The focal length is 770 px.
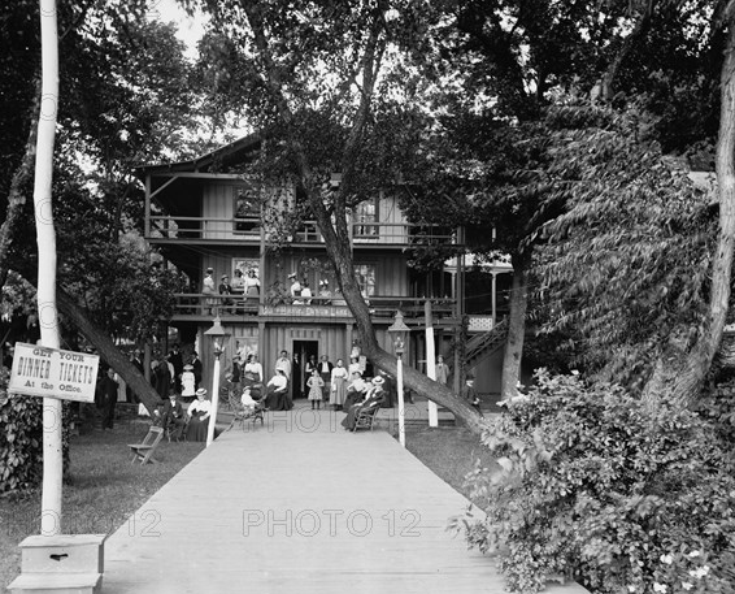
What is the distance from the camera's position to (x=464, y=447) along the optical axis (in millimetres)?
14592

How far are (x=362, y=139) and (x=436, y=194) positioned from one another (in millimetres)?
5765

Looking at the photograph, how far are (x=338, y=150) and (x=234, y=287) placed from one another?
12.5 m

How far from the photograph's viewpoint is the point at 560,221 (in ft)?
31.6

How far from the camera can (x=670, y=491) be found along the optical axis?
585 centimetres

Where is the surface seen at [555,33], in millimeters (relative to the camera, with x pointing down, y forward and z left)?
(-6427, 18810, -4576)

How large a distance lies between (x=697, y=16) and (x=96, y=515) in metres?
13.1

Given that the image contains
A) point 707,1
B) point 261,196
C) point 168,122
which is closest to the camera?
point 707,1

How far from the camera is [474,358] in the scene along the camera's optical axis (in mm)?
26505

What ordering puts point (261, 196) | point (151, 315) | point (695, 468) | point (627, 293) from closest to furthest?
point (695, 468) → point (627, 293) → point (261, 196) → point (151, 315)

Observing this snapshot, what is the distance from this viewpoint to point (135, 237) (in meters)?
40.9

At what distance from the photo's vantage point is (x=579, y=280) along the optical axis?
378 inches

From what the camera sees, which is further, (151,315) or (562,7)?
(151,315)

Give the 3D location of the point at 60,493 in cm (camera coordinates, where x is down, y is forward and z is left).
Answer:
(136, 533, 213)

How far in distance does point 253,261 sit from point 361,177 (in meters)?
12.5

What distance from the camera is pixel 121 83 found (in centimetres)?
2260

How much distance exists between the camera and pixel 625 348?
30.7ft

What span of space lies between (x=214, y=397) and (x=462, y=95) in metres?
10.3

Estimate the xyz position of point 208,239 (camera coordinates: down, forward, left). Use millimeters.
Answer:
(-1959, 26454, 5456)

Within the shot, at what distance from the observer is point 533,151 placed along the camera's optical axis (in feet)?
61.3

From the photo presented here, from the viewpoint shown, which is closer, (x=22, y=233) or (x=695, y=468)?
(x=695, y=468)

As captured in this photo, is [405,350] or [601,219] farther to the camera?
[405,350]

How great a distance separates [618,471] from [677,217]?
13.4 feet
